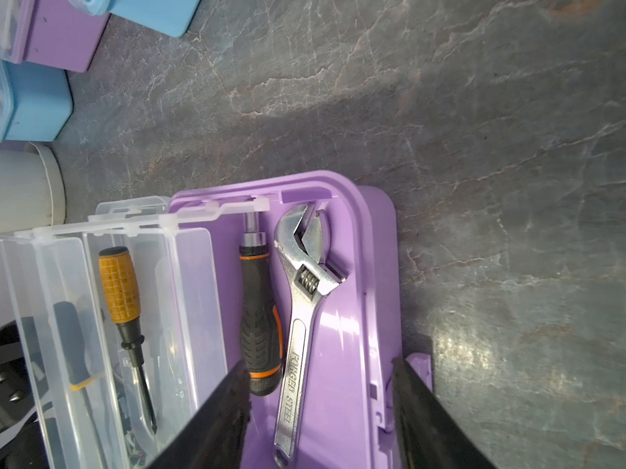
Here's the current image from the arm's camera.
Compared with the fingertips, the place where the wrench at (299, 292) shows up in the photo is higher.
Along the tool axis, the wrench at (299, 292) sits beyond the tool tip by 95 mm.
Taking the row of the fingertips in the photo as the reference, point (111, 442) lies below it.
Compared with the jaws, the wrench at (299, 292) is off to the left.
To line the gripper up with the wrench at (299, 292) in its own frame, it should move 15 mm to the left and 41 mm down.
